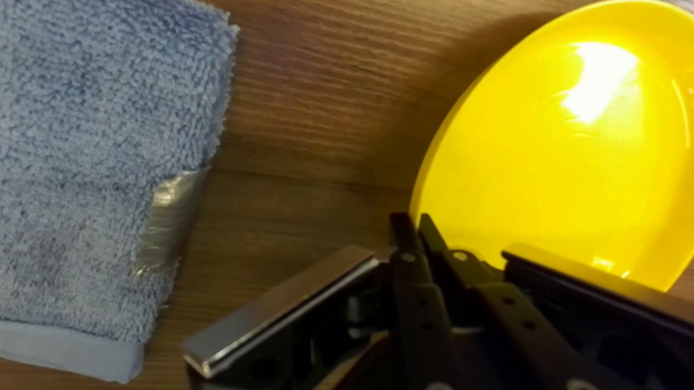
**Distance to the spot at [625, 248] exceeds distance to the spot at [617, 92] by how much? Round it.**
About 4 cm.

**Can you tell me whether the plate at [542, 168] or the cloth at [103, 136] is closer to the camera?**
It's the cloth.

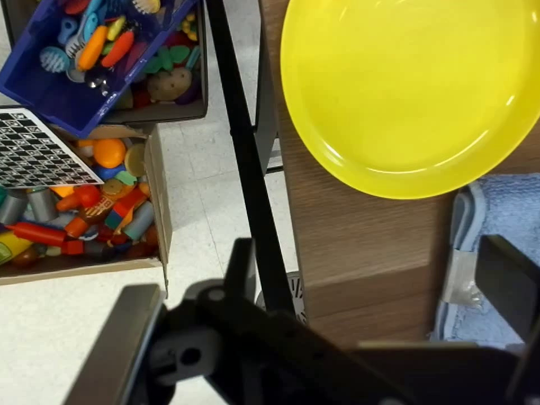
**Distance to the spot at [370, 336] exceeds distance to the yellow plate at [425, 93] by how much? Round it.**
About 8 cm.

**Can you tell me whether the spot at [401, 32] or the brown wooden desk at [364, 242] is closer to the camera?**
It's the spot at [401, 32].

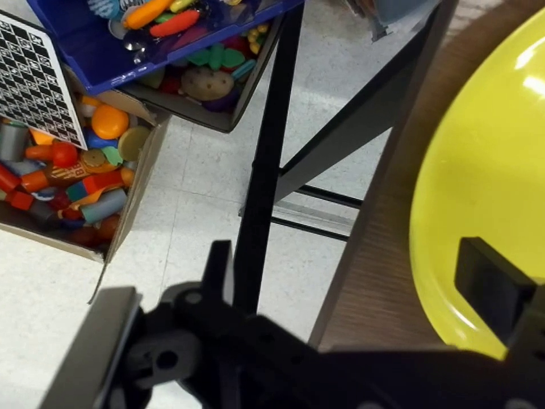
**Can you tell me whether the spot at [55, 226] or the spot at [76, 122] is closer to the camera?**
It's the spot at [76, 122].

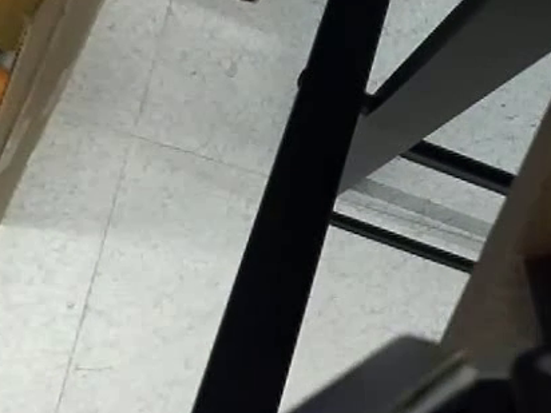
**Can you tell me whether the spot at [4, 197] or the spot at [435, 71] is closer to the camera?**
It's the spot at [435, 71].

